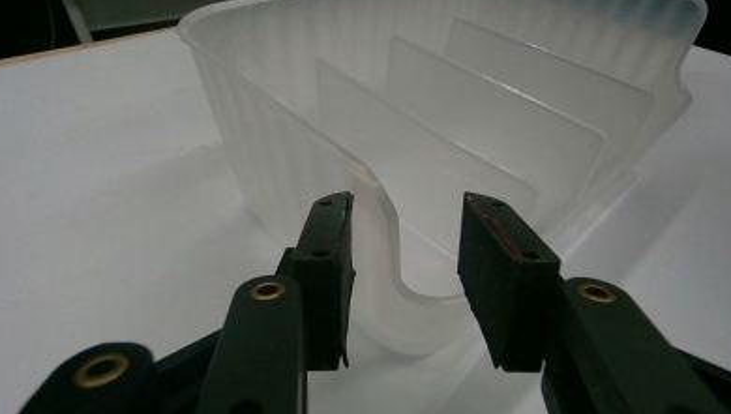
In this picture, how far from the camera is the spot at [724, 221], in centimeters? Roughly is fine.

23 centimeters

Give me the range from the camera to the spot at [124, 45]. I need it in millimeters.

344 millimeters

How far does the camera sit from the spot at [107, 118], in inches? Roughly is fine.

10 inches

